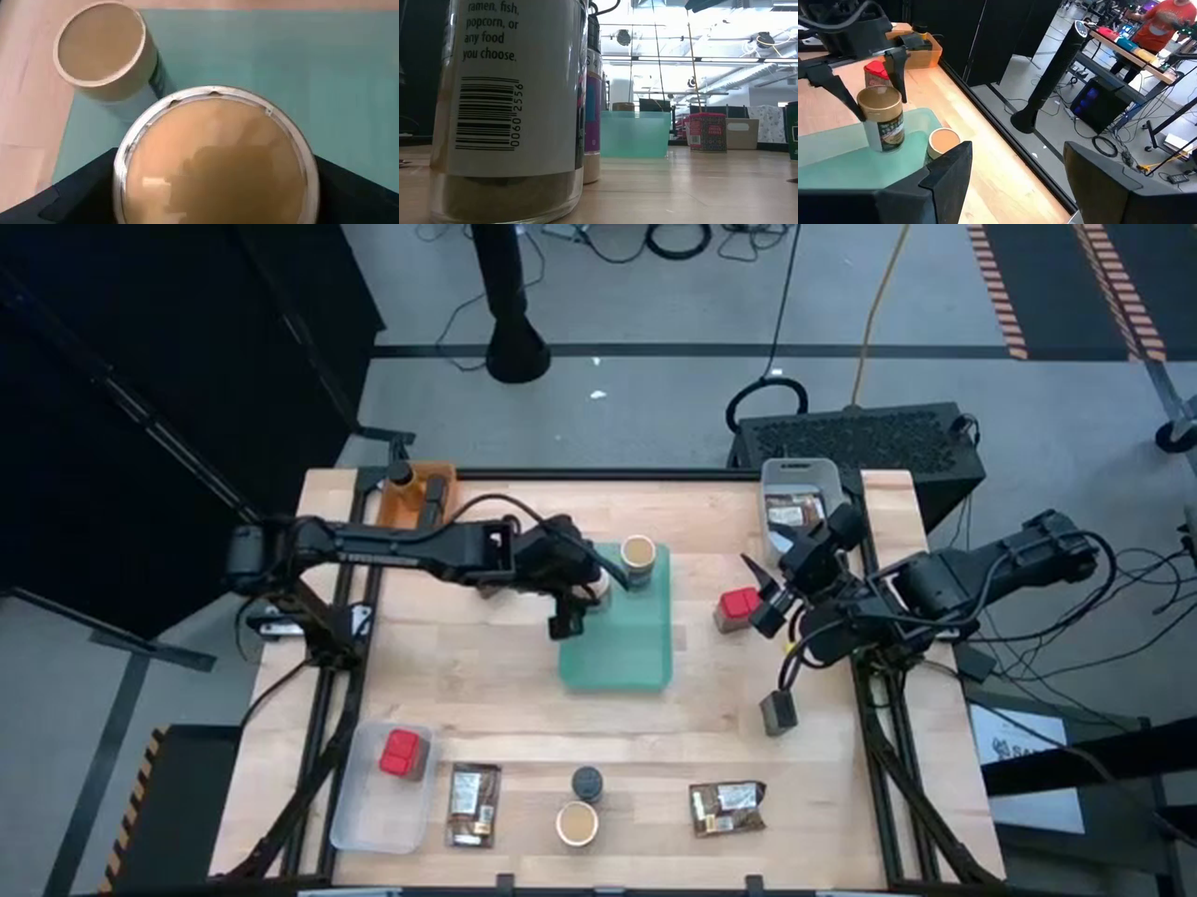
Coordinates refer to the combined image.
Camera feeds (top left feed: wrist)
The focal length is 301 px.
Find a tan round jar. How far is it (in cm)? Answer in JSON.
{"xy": [215, 189], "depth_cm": 8.4}
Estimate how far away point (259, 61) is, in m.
0.273
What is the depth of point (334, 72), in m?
0.257
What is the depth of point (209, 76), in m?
0.277
